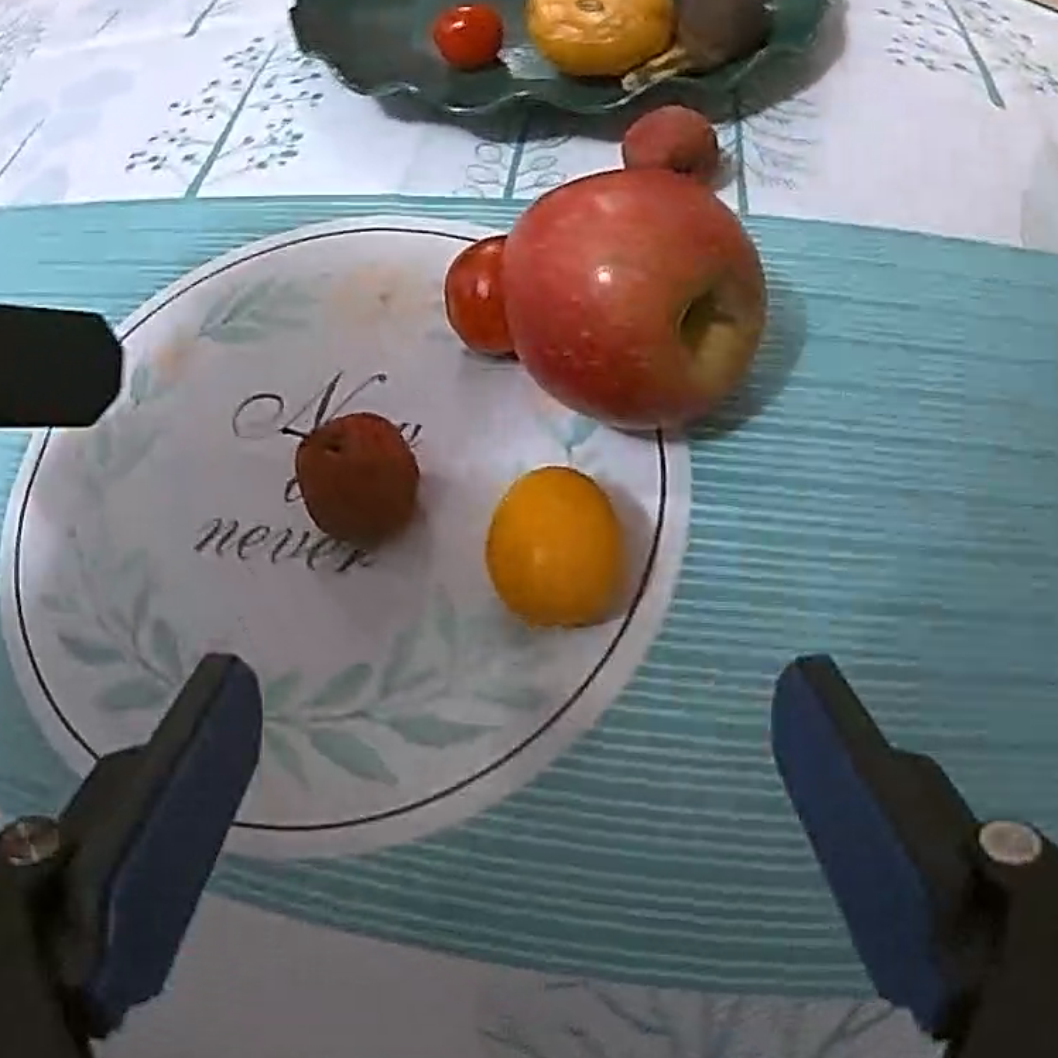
Which one's nearer, the apple or the small tomato? Answer: the apple
Can you estimate how wide the apple actually is? Answer: 6.3 cm
distance the small tomato at pixel (x=479, y=295) and the green plate at pixel (x=373, y=10) Answer: 21.3 cm
